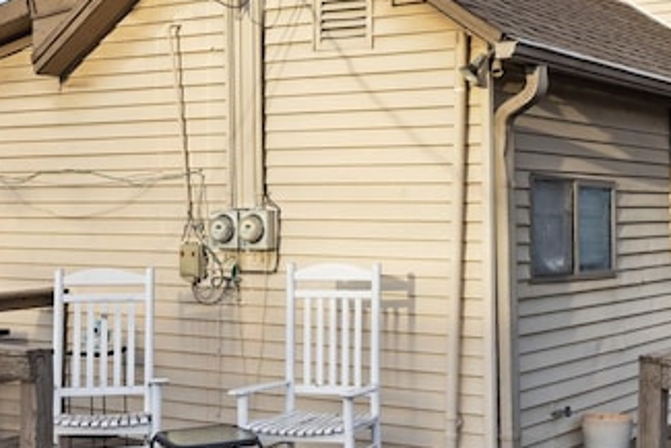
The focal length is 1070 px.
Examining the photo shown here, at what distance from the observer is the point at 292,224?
6.47 metres

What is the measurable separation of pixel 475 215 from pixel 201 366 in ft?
6.99

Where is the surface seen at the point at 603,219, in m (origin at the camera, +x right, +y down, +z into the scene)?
(1.73, -0.03, 6.80)

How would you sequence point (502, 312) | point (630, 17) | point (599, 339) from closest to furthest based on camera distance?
point (502, 312) → point (599, 339) → point (630, 17)

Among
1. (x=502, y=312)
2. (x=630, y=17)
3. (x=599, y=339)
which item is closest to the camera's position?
(x=502, y=312)

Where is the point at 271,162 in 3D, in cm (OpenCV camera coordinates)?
(-39, -38, 655)

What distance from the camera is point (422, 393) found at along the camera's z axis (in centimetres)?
592

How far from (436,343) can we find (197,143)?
2.11 metres

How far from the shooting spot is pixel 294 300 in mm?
5992

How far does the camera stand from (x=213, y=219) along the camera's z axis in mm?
6680

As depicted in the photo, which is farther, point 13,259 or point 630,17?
point 630,17

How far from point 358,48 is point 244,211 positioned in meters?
1.21

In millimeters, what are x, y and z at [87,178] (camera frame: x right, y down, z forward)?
(-1681, -308, 7421)

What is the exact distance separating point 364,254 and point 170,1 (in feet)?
7.14

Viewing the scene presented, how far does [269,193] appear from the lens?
258 inches

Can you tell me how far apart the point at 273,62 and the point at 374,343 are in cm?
198

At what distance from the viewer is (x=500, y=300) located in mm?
5673

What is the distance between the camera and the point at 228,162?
6.72 m

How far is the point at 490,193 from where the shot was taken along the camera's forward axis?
18.6ft

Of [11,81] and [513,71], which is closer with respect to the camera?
[513,71]

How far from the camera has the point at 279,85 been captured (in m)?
6.54

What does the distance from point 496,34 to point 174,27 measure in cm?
243

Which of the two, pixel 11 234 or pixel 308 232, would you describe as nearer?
pixel 308 232
